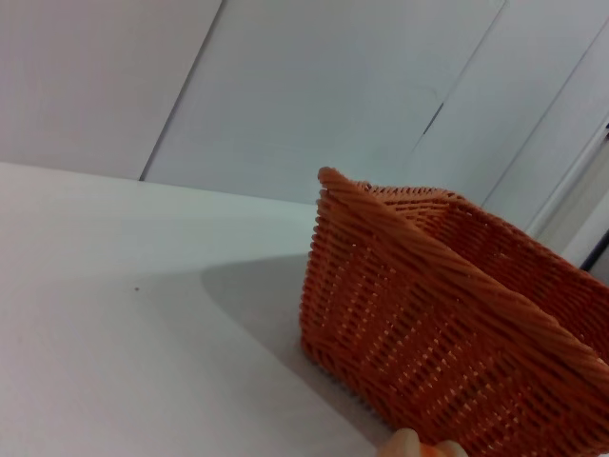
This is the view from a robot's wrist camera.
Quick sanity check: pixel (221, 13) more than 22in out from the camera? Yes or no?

No.

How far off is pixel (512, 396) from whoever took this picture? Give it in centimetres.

24.5cm.

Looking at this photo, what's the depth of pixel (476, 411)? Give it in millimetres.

256mm.

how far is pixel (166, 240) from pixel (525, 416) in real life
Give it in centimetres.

22.7cm.

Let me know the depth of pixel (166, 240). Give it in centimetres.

36.5cm.

